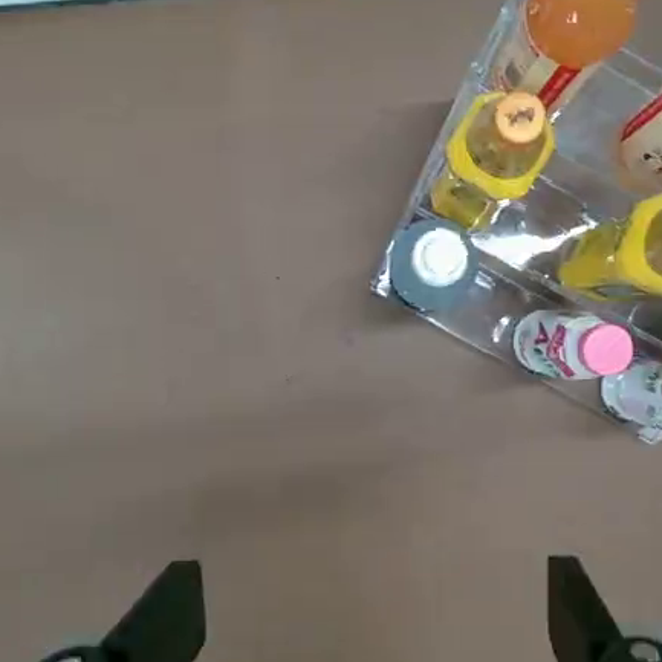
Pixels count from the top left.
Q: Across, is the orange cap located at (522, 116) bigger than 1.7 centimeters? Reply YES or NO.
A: YES
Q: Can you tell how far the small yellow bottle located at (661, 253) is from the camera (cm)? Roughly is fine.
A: Maybe 37 centimeters.
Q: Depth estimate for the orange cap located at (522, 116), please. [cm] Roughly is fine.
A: It's 33 centimeters away.
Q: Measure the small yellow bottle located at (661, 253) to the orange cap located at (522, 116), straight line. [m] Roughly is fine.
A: I get 0.12 meters.
